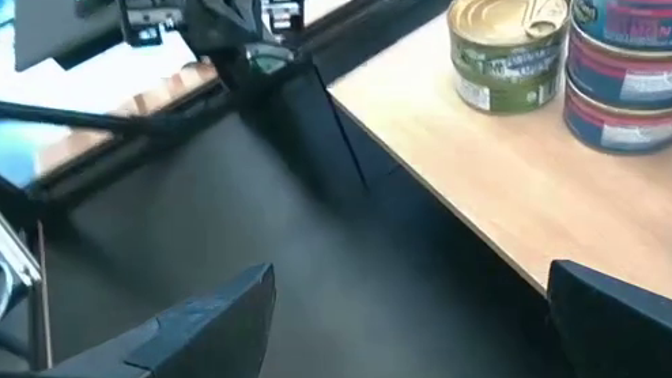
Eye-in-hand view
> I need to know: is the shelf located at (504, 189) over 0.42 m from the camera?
Nope.
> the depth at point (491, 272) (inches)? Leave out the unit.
16
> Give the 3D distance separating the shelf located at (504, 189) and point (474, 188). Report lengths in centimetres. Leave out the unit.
2
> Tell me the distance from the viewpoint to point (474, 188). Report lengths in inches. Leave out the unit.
12
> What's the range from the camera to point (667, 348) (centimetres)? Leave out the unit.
6
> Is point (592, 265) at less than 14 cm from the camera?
Nope.
